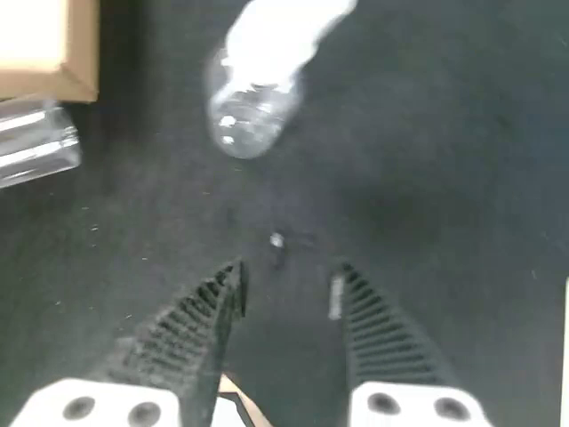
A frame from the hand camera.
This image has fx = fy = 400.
the point at (24, 142) depth from viewpoint: 20cm
true distance the point at (564, 169) to the point at (526, 116): 4cm
Euclidean distance the point at (432, 249) to the point at (347, 42): 14cm
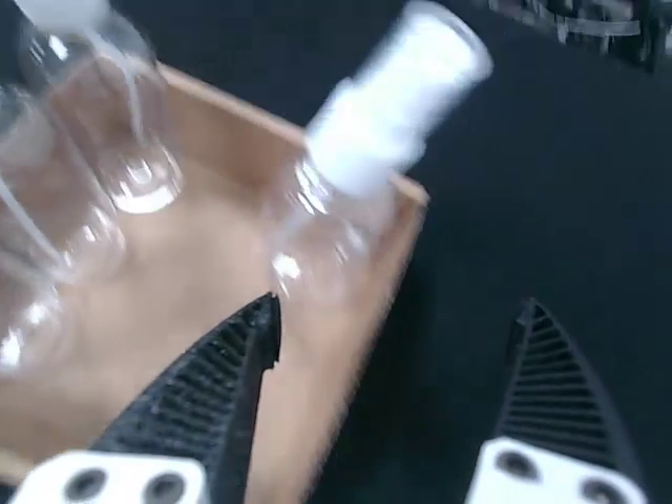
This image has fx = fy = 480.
the point at (161, 102) depth from viewpoint: 19cm
true distance the point at (340, 181) to the point at (58, 68): 9cm
Euclidean distance the point at (186, 177) to the point at (215, 123): 4cm
